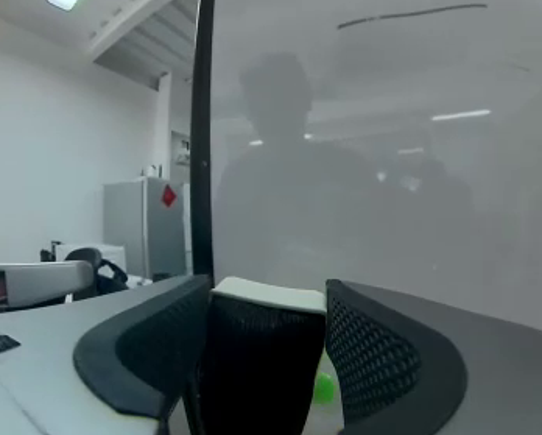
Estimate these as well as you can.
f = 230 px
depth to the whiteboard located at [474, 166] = 11.7 cm
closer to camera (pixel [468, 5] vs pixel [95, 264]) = Pixel [468, 5]
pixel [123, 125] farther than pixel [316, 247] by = 193.4 cm
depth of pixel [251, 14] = 16.4 cm
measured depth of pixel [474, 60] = 10.7 cm
